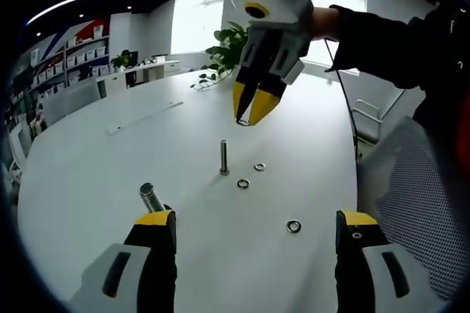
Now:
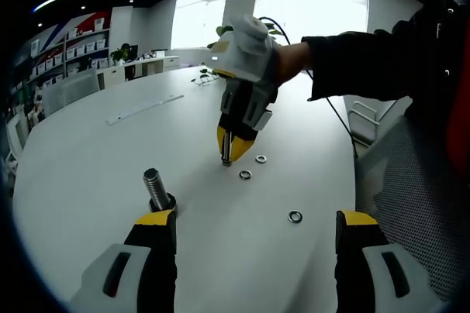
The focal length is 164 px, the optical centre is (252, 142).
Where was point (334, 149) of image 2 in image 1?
[336, 151]
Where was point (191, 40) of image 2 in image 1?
[191, 45]
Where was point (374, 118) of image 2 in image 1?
[377, 116]
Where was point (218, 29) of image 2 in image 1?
[215, 33]
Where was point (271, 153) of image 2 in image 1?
[270, 159]
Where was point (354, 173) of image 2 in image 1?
[356, 176]
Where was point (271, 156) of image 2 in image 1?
[271, 163]
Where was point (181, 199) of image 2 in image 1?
[179, 211]
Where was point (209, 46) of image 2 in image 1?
[207, 51]
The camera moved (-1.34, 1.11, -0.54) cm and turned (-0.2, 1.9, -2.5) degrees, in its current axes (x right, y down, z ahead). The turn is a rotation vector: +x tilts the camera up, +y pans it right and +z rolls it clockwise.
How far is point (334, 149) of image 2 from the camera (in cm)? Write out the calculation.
Same point in image 1: (336, 151)
Lens distortion: too large to triangulate
Estimated depth ≈ 35.6 cm
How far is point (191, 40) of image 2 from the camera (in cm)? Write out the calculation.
Same point in image 1: (191, 45)
Lens distortion: too large to triangulate
Estimated depth ≈ 317.9 cm
